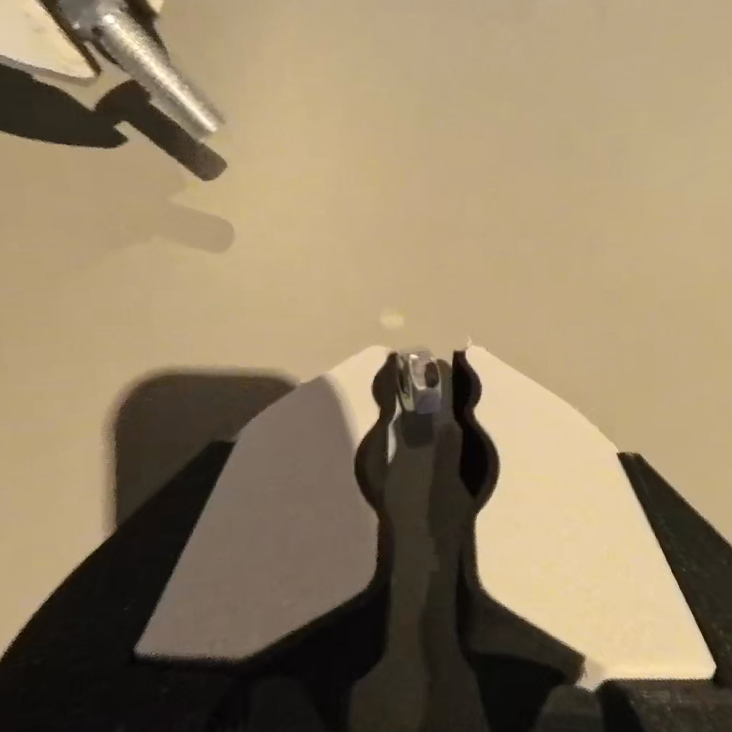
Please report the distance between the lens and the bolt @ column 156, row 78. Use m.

0.139 metres, roughly.

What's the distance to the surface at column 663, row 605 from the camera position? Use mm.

The surface at column 663, row 605 sits about 63 millimetres away.

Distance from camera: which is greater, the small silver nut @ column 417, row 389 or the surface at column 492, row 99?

I'd go with the surface at column 492, row 99.

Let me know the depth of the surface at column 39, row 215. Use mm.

The surface at column 39, row 215 sits about 162 millimetres away.

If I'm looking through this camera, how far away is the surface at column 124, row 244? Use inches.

About 6.4 inches.

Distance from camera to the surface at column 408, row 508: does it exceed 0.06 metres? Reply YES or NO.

YES

